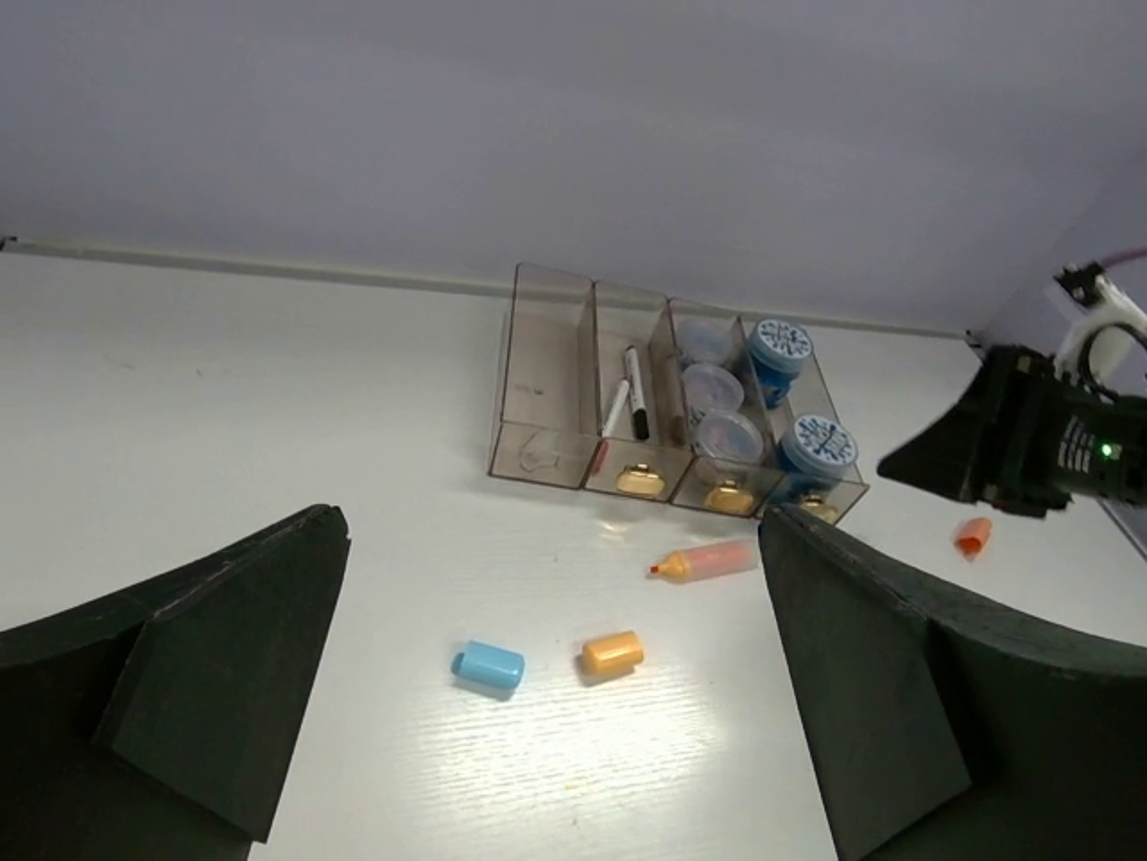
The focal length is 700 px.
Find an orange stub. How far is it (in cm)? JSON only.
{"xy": [615, 653], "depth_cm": 47.7}
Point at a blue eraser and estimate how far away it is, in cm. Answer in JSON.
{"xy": [488, 664], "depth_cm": 44.8}
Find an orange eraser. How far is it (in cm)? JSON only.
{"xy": [974, 537], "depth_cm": 66.5}
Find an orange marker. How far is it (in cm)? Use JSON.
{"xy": [726, 556], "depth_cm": 57.0}
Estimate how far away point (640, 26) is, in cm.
59.9
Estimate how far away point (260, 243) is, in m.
0.681
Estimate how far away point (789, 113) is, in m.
0.687
